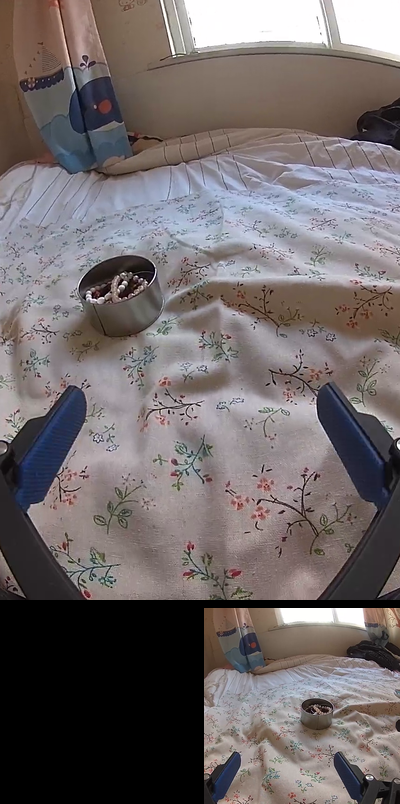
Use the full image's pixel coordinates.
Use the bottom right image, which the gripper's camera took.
The round silver tin at column 317, row 716: how wide? (Unit: mm)
91 millimeters.

how far the striped blanket at column 298, row 662 from the round silver tin at column 317, row 716
(Unit: mm)
773 millimeters.

